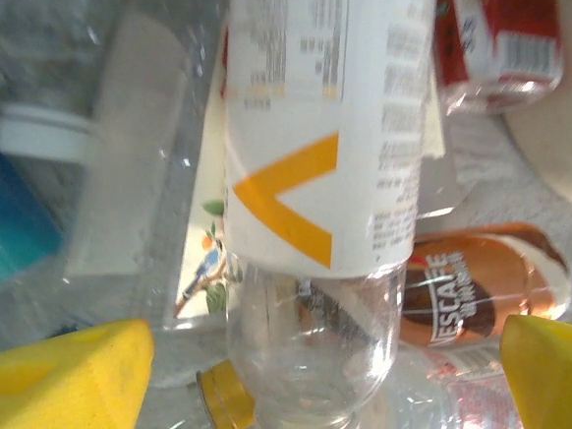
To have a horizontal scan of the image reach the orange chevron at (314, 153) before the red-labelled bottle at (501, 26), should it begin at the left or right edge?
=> Left
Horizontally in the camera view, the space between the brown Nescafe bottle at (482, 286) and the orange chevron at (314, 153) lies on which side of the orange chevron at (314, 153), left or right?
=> Right
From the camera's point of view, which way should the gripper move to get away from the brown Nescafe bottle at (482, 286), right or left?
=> Left
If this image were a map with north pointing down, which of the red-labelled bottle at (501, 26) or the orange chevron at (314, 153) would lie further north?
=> The orange chevron
